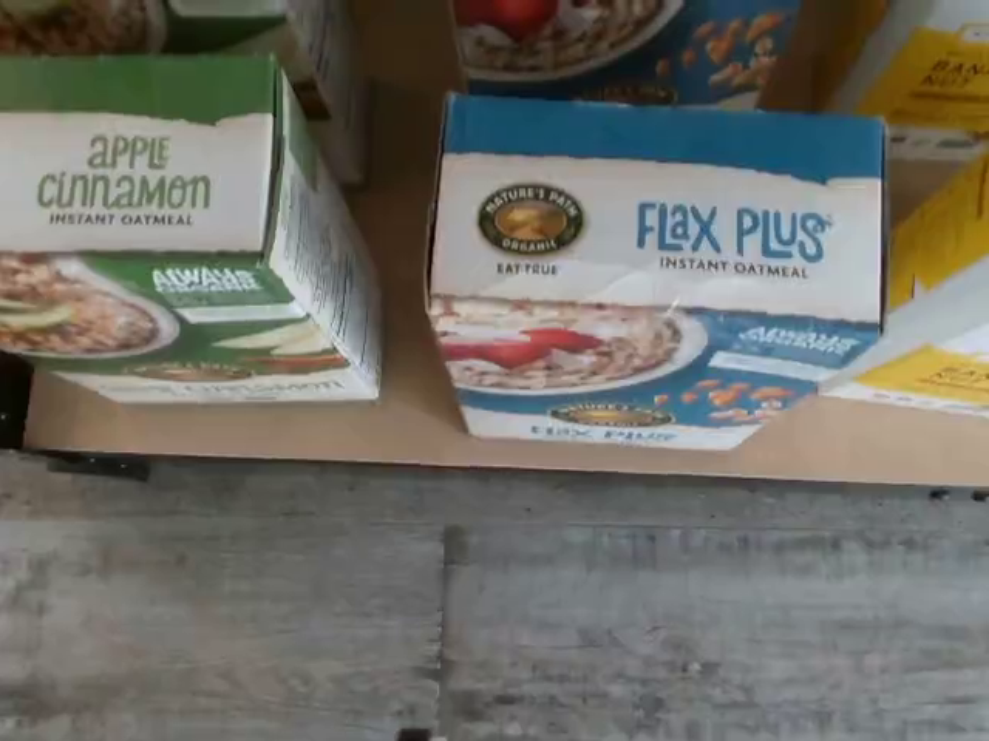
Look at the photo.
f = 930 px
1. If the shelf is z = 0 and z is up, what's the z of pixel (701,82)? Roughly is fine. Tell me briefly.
Measured up from the shelf, pixel (701,82) is at 9 cm.
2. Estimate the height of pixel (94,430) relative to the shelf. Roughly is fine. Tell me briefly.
Pixel (94,430) is 0 cm above the shelf.
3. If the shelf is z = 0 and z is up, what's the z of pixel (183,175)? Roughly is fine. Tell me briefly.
Pixel (183,175) is 20 cm above the shelf.
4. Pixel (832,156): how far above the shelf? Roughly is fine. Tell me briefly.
Pixel (832,156) is 20 cm above the shelf.
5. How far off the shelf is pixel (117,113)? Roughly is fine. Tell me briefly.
Pixel (117,113) is 20 cm above the shelf.
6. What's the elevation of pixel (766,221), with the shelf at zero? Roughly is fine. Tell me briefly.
Measured up from the shelf, pixel (766,221) is at 21 cm.
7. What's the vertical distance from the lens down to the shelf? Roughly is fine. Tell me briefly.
The camera is 45 cm above the shelf.
